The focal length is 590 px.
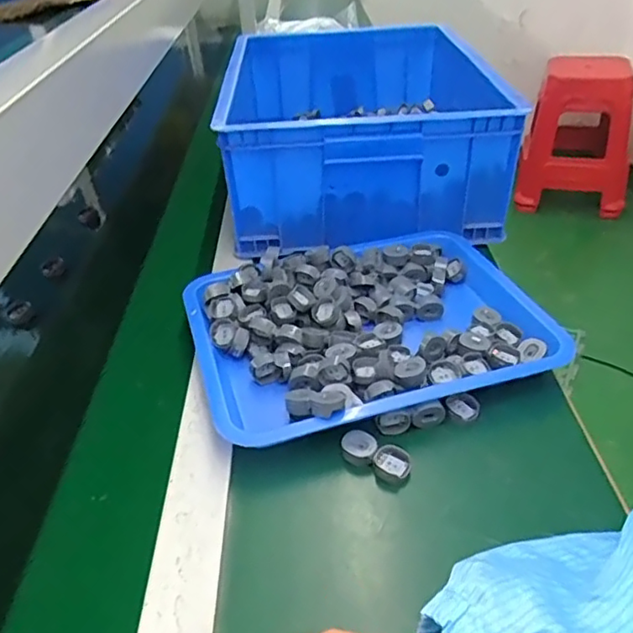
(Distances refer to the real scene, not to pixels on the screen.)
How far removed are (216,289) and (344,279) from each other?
0.436ft

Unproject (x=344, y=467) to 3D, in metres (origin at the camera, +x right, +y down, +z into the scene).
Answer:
(0.023, 0.121, 0.476)

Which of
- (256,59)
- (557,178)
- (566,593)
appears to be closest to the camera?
(566,593)

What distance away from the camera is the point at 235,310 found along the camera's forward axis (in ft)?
1.956

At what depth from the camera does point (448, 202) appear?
70.5 centimetres

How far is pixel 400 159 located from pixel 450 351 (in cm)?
22.7

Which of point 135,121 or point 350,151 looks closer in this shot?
point 350,151

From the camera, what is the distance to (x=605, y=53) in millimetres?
2189

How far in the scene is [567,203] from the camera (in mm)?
2191

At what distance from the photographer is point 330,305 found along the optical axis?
1.923ft

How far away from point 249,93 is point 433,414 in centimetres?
71.5

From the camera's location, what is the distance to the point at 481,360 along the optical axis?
536 mm

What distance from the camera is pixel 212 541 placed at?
16.76 inches

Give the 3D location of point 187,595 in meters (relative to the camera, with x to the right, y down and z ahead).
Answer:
(-0.086, 0.187, 0.396)

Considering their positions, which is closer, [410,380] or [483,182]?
[410,380]

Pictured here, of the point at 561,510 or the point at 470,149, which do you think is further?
the point at 470,149

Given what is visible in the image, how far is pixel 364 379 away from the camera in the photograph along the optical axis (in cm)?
51.9

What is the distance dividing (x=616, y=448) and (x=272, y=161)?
4.520 feet

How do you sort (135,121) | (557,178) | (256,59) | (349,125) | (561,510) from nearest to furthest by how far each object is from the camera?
(561,510)
(349,125)
(256,59)
(135,121)
(557,178)

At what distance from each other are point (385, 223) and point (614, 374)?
105.6 cm

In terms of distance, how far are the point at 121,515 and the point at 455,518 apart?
0.258 metres

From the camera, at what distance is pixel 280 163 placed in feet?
2.189

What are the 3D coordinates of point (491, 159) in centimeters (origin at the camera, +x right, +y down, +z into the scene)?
(19.6, -17.6, 66.3)
